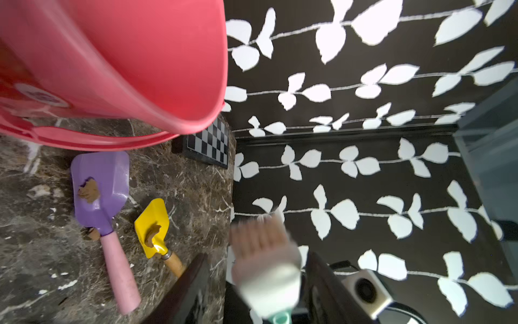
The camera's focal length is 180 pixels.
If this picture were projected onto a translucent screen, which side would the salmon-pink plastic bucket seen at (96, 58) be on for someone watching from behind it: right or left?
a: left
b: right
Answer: b
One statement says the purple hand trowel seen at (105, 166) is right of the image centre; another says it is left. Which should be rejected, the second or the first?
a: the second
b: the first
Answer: b
